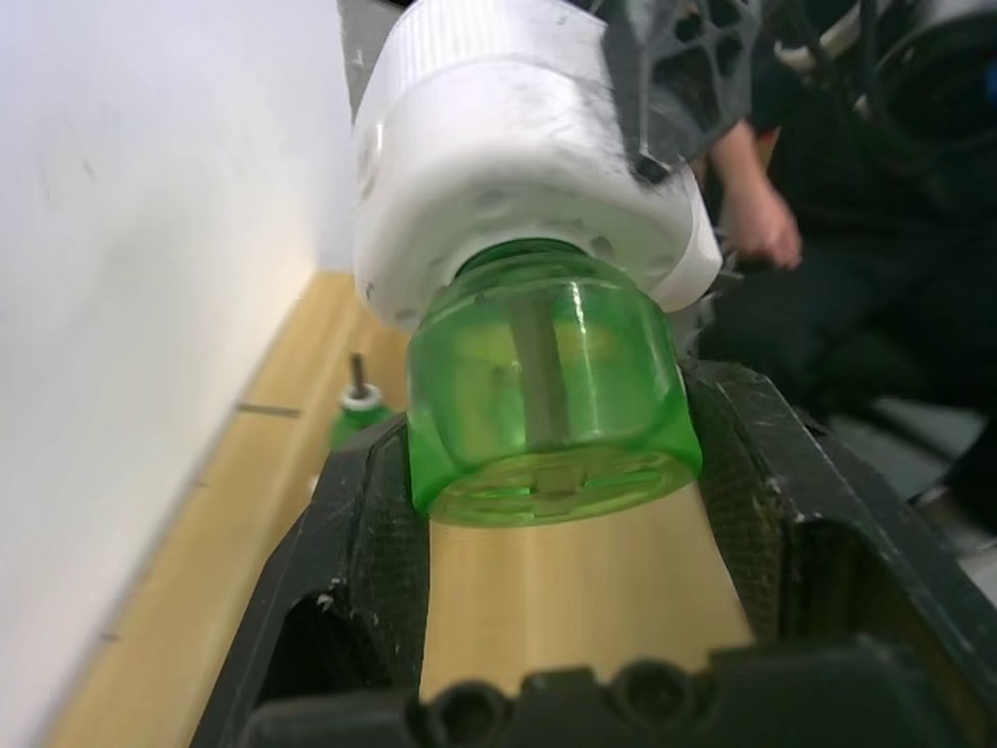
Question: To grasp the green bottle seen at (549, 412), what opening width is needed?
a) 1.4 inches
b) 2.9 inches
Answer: a) 1.4 inches

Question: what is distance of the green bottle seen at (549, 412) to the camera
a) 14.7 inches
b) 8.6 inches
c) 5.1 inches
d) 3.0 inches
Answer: d) 3.0 inches

